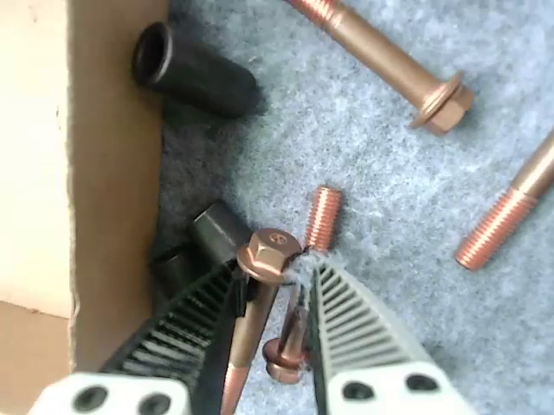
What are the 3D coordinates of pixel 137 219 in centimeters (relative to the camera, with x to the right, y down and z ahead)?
(-4.7, 0.4, 13.1)

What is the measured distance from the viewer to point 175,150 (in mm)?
144

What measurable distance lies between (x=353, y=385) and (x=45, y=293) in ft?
0.49

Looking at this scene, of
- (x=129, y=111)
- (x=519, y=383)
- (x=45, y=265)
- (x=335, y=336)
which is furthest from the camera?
(x=45, y=265)

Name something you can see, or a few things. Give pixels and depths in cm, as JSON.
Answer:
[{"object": "copper-coloured hex-flange bolt", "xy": [260, 295], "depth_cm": 12.2}, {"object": "nubby grey carpet", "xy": [390, 189], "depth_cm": 13.4}, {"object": "brown cardboard box", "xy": [95, 173], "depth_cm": 10.4}]

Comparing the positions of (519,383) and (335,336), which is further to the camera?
(519,383)

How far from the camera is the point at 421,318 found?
0.14 m

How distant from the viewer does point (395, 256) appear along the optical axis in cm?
13.9

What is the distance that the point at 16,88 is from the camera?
0.486ft

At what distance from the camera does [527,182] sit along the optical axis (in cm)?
11.7

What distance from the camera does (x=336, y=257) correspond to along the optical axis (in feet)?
0.47

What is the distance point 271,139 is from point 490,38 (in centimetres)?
7.3

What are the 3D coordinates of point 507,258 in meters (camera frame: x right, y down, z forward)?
(0.078, 0.017, 0.132)

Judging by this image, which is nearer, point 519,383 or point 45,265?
point 519,383

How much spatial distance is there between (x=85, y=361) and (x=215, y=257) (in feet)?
0.16

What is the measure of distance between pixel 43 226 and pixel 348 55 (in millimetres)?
137

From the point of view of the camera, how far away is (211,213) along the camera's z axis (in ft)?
0.44

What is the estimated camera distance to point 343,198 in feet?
0.45
